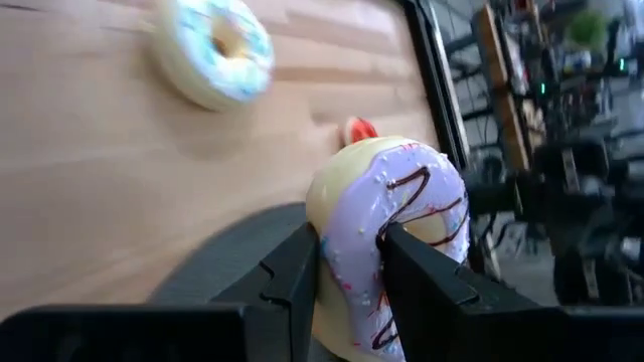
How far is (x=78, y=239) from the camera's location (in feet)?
0.49

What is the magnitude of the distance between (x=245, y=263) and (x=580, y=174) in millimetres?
374

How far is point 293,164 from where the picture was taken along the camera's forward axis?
0.28m

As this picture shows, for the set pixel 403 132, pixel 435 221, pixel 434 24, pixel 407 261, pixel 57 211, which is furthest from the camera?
pixel 434 24

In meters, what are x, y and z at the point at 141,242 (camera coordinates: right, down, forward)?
(-0.096, 0.031, 0.170)

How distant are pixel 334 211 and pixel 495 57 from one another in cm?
147.9

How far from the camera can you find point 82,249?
150 mm

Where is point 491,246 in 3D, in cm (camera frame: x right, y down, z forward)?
(31.3, 11.7, 60.7)

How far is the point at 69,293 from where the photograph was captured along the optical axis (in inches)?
5.69

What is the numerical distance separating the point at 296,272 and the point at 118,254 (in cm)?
13.4

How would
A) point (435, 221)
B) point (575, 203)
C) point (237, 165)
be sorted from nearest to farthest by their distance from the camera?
point (435, 221), point (237, 165), point (575, 203)

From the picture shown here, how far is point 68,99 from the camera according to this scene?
0.512 feet

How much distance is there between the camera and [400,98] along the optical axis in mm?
480

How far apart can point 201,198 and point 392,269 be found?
0.481 feet

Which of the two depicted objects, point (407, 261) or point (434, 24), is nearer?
point (407, 261)

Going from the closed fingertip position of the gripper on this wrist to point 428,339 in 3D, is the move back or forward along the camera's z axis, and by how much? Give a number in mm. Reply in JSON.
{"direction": "back", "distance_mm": 40}

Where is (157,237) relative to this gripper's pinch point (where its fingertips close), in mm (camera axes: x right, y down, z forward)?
(-101, 10, 68)

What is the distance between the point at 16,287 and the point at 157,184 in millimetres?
73

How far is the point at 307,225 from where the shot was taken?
0.10 m

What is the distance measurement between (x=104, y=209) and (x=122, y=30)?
10.1 centimetres

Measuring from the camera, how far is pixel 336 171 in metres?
0.10

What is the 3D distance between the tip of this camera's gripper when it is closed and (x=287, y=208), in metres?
0.16

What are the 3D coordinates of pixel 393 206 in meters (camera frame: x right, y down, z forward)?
(0.021, 0.007, 0.100)

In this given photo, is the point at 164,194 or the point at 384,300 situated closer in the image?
the point at 384,300

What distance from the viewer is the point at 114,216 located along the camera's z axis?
16.3 cm

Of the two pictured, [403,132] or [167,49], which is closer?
[167,49]

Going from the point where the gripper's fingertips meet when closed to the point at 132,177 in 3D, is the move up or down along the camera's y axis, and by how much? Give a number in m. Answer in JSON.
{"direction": "up", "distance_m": 0.023}
